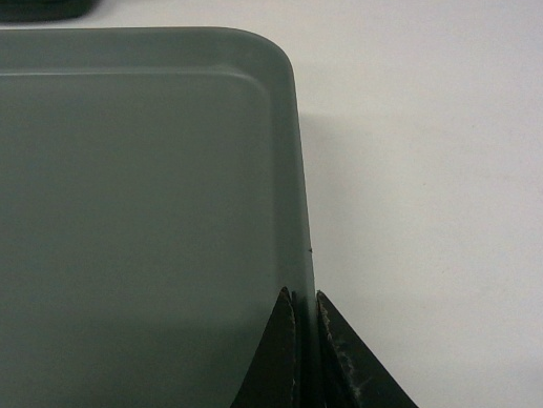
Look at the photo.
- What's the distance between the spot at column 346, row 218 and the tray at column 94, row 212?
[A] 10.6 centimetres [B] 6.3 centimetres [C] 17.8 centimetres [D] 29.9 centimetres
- [A]
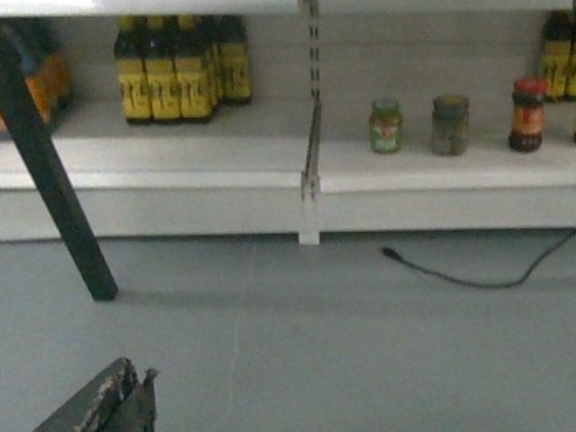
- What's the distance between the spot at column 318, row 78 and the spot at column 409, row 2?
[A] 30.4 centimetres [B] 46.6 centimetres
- [B]
